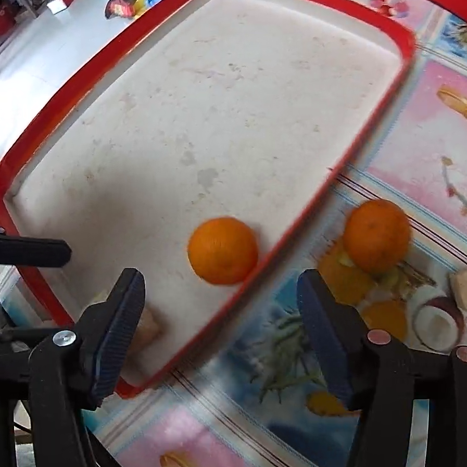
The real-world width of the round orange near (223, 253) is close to 3.5 centimeters.
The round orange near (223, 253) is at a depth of 15.1 centimeters.
